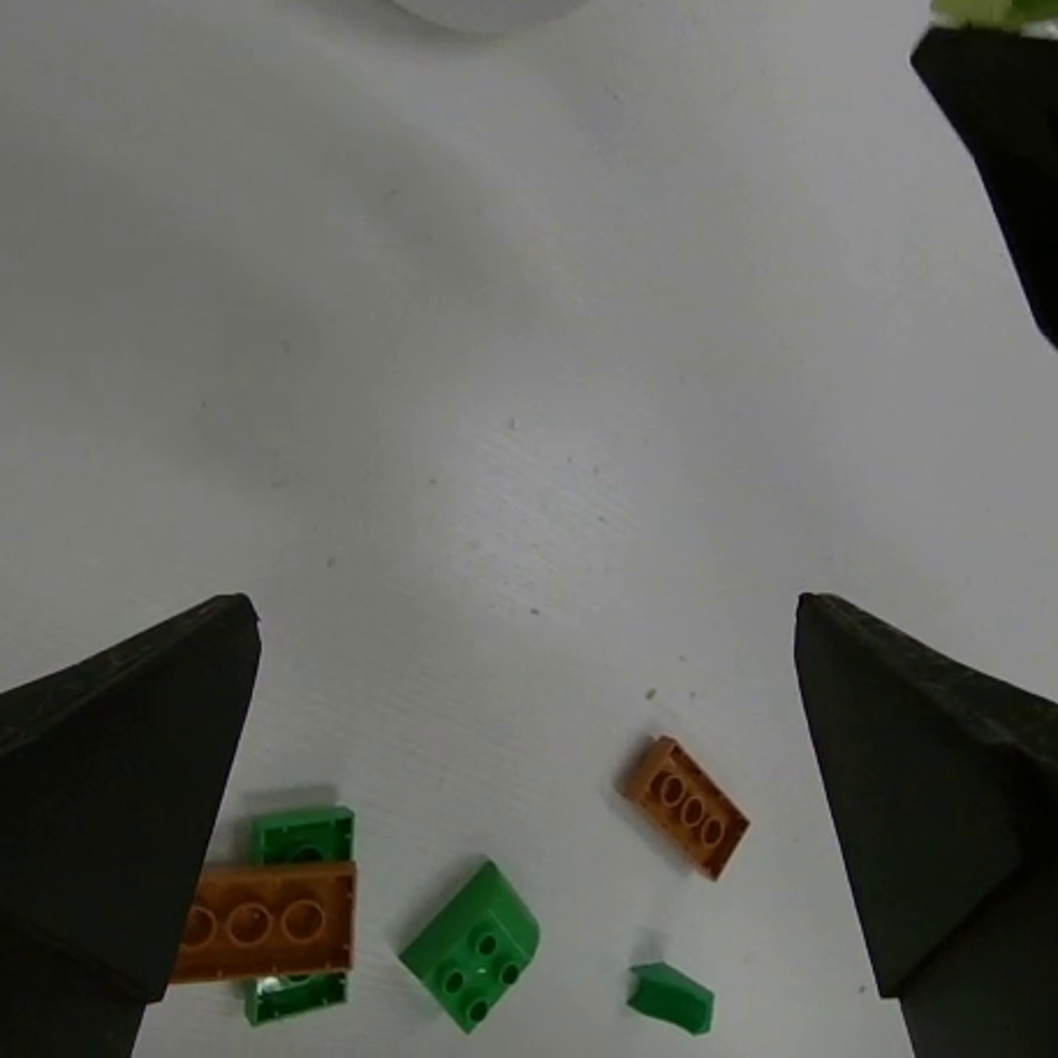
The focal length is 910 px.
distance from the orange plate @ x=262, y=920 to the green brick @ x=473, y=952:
7.9 cm
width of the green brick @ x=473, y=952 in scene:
4.5 cm
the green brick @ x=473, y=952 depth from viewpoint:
31.8 cm
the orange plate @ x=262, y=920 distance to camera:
27.8 cm
